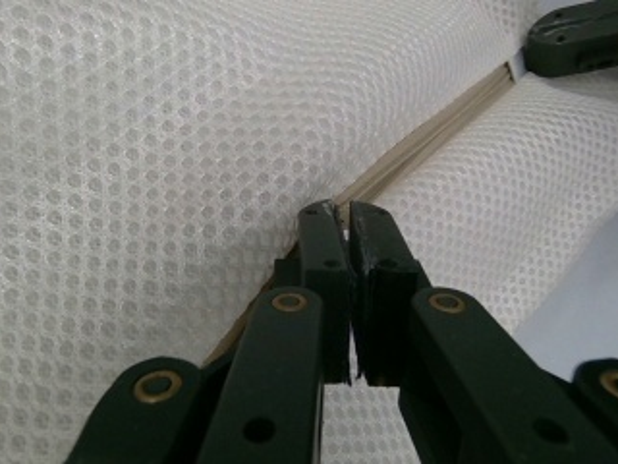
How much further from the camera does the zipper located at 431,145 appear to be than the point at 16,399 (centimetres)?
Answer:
6.9 centimetres
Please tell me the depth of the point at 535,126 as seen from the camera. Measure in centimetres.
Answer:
16.7 centimetres
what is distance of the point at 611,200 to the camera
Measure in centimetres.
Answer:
17.0 centimetres
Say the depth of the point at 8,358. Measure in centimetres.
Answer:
7.8 centimetres
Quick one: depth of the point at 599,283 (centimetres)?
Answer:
20.0 centimetres
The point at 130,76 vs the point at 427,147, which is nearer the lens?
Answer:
The point at 130,76
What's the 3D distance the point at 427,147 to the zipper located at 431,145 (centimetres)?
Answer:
0.2 centimetres
